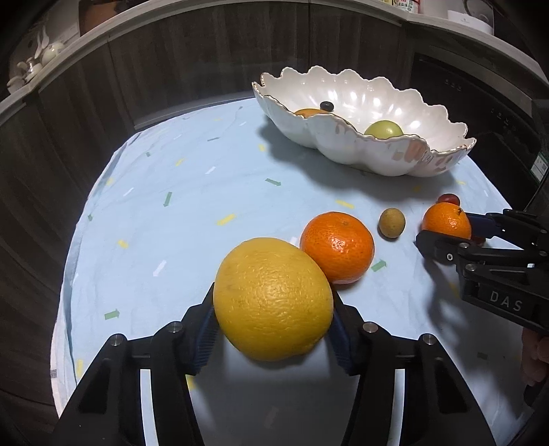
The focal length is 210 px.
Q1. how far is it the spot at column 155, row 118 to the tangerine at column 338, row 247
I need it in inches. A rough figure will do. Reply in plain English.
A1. Between the spot at column 155, row 118 and the tangerine at column 338, row 247, the distance is 27 inches.

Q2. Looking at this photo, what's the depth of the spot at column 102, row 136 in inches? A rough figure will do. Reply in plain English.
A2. Relative to the camera, the spot at column 102, row 136 sits at a depth of 19 inches.

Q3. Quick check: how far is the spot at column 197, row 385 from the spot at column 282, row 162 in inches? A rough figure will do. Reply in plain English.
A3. The 3D distance between the spot at column 197, row 385 and the spot at column 282, row 162 comes to 8 inches.

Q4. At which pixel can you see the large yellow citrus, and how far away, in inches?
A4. column 273, row 298, 3 inches

